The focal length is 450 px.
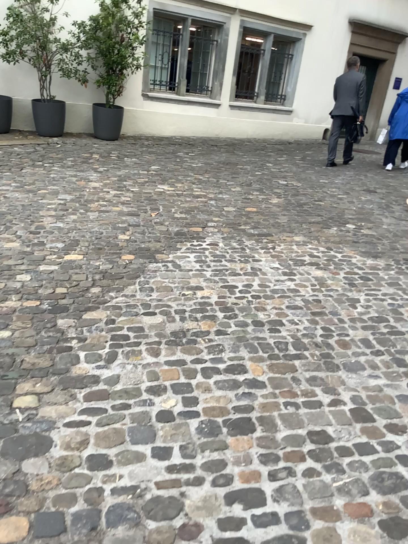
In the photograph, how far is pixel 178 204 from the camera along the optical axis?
465 cm

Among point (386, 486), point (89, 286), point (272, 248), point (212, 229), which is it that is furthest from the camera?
point (212, 229)

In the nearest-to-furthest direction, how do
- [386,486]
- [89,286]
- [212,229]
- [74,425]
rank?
[386,486], [74,425], [89,286], [212,229]

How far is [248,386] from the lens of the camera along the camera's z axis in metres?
2.03

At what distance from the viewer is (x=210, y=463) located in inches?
63.6

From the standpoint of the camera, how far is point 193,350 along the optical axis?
7.38ft

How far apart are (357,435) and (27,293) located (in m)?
1.94

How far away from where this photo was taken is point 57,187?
16.0 feet

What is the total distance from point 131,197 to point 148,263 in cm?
172

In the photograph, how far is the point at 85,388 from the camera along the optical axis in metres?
1.93

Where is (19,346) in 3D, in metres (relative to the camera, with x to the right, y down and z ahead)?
(-0.89, 0.39, 2.19)

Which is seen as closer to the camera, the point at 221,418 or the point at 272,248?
the point at 221,418

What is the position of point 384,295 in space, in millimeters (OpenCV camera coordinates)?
(1224, 198, 3043)

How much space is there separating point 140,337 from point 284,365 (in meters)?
0.74

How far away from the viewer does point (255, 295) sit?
9.46ft

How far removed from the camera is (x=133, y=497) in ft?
4.80

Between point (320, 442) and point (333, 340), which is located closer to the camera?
point (320, 442)

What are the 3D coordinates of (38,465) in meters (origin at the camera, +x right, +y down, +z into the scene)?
(-0.57, 0.69, 1.55)

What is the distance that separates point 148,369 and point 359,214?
359 centimetres

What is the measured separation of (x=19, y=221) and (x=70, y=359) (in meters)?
2.06

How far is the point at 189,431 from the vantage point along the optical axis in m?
1.75

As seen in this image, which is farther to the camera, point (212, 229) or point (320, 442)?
point (212, 229)

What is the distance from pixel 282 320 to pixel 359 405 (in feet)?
2.42
